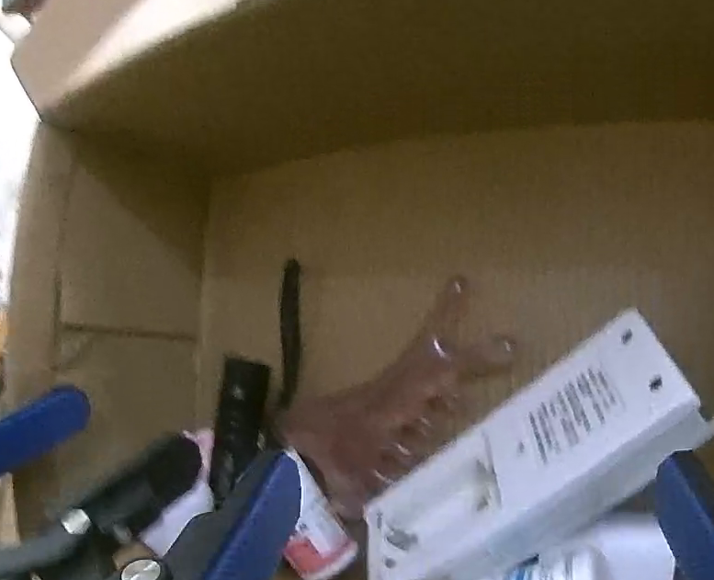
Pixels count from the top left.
Question: Is the surface at x=39, y=164 further back in the scene than the surface at x=438, y=574?
1. Yes
2. No
Answer: 1

Question: Is the surface at x=625, y=415 further back in the scene than the surface at x=407, y=339?
1. No
2. Yes
Answer: 1

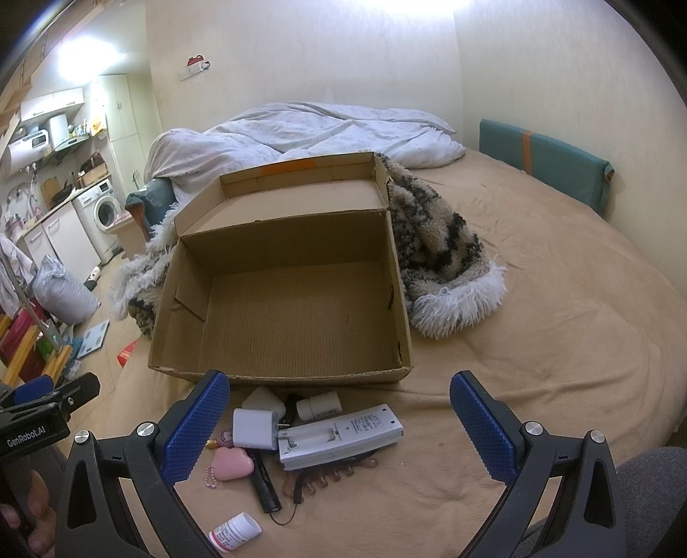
Question: Is the surface at x=381, y=426 further back in the scene than the surface at x=367, y=110?
1. No
2. Yes
Answer: 1

Question: Is the surface at x=485, y=110 further back in the scene than the surface at x=255, y=383?
1. No
2. Yes
Answer: 2

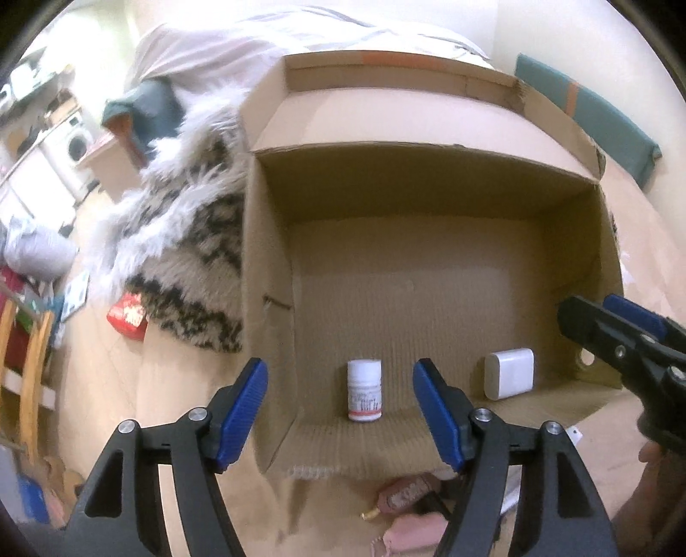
Question: Is the surface at x=406, y=397 further back in the scene than the surface at x=270, y=300?
1. No
2. Yes
Answer: 2

Question: Is the surface at x=458, y=96 further back in the scene than the surface at x=438, y=477?
1. No
2. Yes
Answer: 2

